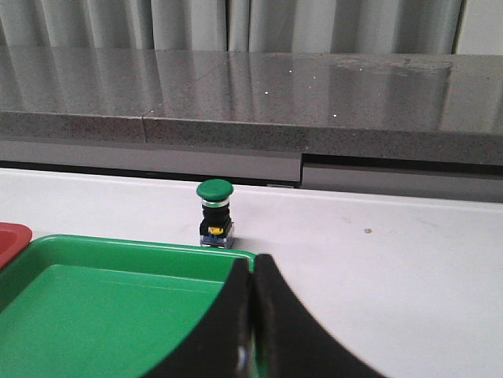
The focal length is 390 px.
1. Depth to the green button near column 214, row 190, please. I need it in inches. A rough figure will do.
16 inches
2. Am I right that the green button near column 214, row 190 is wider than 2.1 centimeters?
yes
